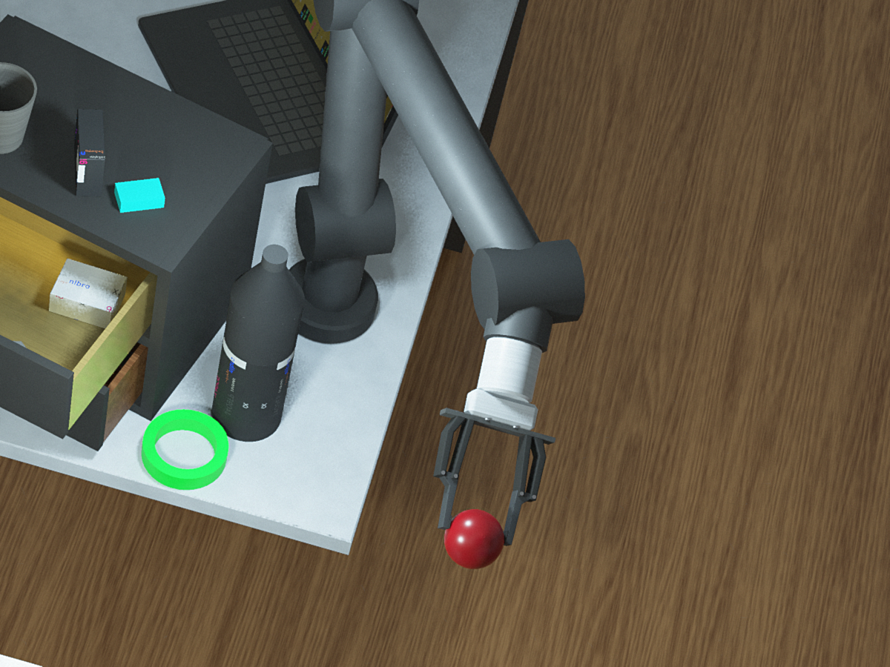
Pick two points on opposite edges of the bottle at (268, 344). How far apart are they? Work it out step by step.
Actual span ~ 8.7 cm
Edge pixels: (223, 337), (295, 348)
Span in the image = sqrt((295 - 223)**2 + (348 - 337)**2) = 73 px
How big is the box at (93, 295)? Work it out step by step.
Actual span ~ 8.1 cm
Edge pixels: (55, 283), (120, 304)
Span in the image = sqrt((120 - 55)**2 + (304 - 283)**2) = 68 px
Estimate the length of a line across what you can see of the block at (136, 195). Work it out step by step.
Actual span ~ 5.6 cm
Edge pixels: (115, 198), (163, 192)
Span in the image = sqrt((163 - 115)**2 + (198 - 192)**2) = 48 px
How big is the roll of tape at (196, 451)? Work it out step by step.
Actual span ~ 10.4 cm
Edge pixels: (142, 444), (227, 455)
Span in the image = sqrt((227 - 142)**2 + (455 - 444)**2) = 86 px
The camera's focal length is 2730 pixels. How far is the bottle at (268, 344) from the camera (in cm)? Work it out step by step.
Distance from the camera = focal length * actual span / span in the image = 2730 * 8.7 / 73 = 325.4 cm
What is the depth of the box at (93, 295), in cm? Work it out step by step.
Distance from the camera = focal length * actual span / span in the image = 2730 * 8.1 / 68 = 325.2 cm
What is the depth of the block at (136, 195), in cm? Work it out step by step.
Distance from the camera = focal length * actual span / span in the image = 2730 * 5.6 / 48 = 318.5 cm
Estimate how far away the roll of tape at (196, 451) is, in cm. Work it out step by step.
Distance from the camera = focal length * actual span / span in the image = 2730 * 10.4 / 86 = 330.1 cm
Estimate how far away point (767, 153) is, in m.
4.87
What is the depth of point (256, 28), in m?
3.81
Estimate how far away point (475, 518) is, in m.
3.01
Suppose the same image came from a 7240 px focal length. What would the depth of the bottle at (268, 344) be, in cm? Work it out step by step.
Distance from the camera = focal length * actual span / span in the image = 7240 * 8.7 / 73 = 862.8 cm
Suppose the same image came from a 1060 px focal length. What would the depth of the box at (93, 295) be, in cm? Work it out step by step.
Distance from the camera = focal length * actual span / span in the image = 1060 * 8.1 / 68 = 126.3 cm
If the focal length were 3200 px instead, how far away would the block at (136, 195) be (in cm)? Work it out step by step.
Distance from the camera = focal length * actual span / span in the image = 3200 * 5.6 / 48 = 373.3 cm
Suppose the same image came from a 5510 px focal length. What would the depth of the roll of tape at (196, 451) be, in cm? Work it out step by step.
Distance from the camera = focal length * actual span / span in the image = 5510 * 10.4 / 86 = 666.3 cm
